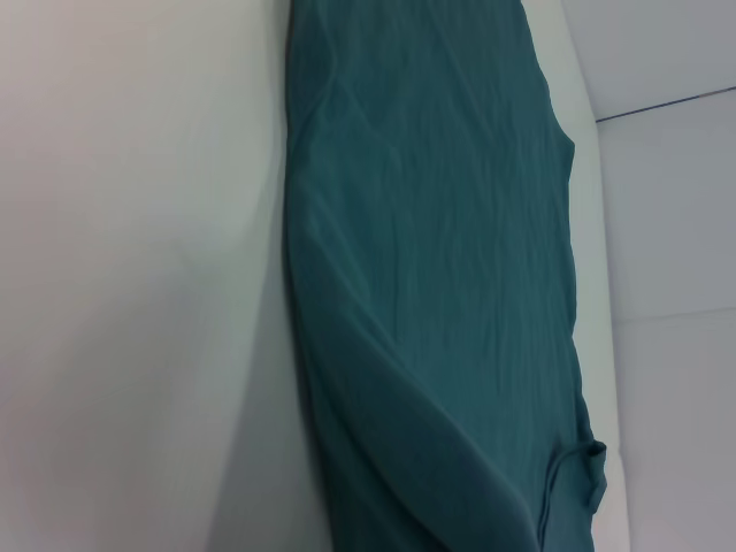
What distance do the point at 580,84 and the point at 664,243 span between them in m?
0.270

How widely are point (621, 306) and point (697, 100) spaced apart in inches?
14.81

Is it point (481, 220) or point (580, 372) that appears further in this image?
point (580, 372)

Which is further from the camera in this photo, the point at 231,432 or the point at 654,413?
the point at 654,413

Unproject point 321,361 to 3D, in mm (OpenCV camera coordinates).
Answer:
(-14, 29, 249)

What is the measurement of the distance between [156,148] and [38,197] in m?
0.044

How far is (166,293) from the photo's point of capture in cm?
18.8

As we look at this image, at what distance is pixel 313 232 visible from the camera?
0.252 metres

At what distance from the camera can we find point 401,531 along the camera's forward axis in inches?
10.21

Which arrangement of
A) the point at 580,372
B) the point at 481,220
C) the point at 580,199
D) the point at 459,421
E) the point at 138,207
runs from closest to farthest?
the point at 138,207, the point at 459,421, the point at 481,220, the point at 580,372, the point at 580,199

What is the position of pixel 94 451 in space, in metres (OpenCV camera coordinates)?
(-0.060, 0.039, 0.160)

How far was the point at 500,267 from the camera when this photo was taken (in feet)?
1.631

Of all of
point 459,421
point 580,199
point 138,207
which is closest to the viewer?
point 138,207

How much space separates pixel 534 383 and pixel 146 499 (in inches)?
15.92

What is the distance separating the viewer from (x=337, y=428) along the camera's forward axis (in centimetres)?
25.2

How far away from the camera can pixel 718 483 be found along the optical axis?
84.3 centimetres

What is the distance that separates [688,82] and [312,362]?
3.497ft

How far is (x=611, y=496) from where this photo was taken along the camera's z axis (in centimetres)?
78.7

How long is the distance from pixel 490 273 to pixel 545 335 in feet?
0.494

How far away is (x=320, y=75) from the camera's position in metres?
0.285

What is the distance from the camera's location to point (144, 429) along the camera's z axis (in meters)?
0.174

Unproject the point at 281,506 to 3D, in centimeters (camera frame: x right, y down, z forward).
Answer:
(-2.5, 7.1, 22.0)

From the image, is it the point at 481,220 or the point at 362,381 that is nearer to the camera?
the point at 362,381
